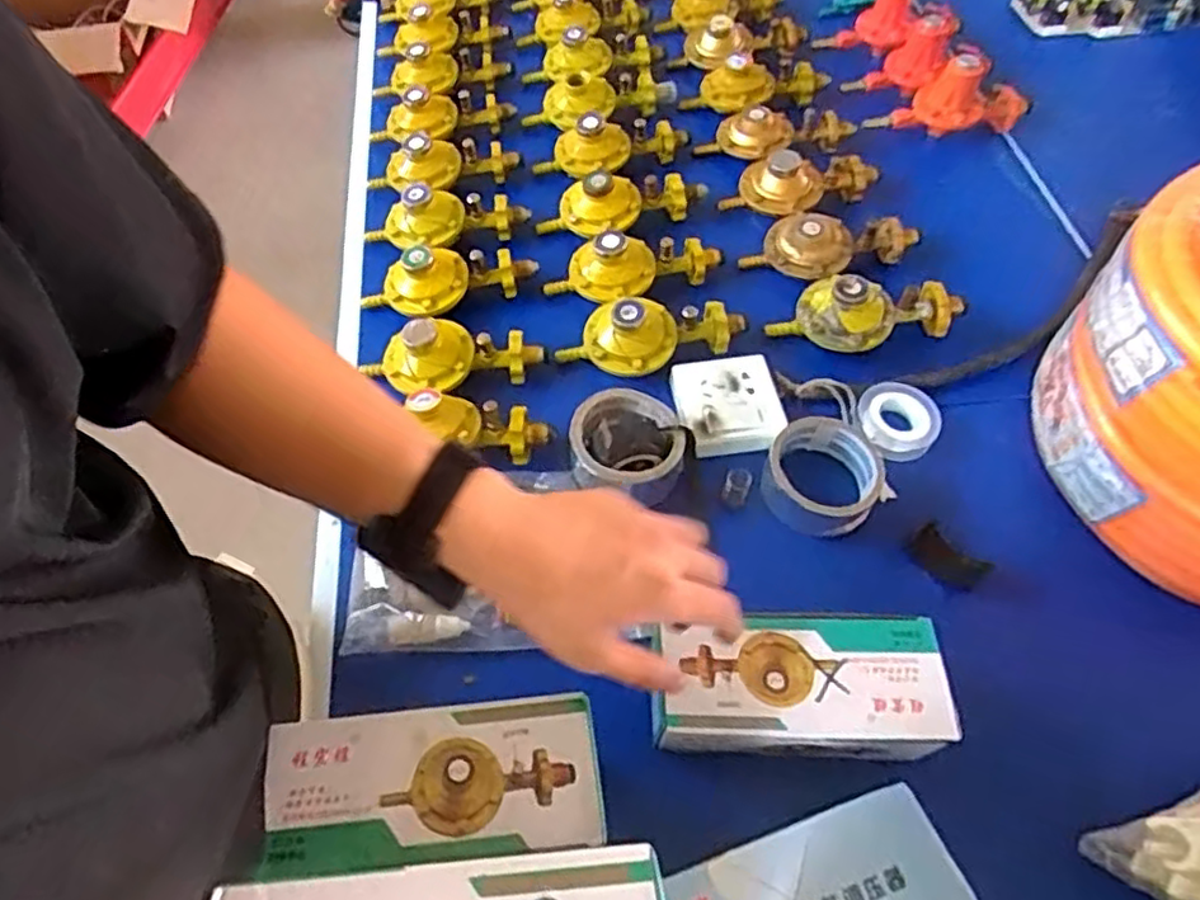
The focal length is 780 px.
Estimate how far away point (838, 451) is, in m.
0.619
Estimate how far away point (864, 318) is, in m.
0.704
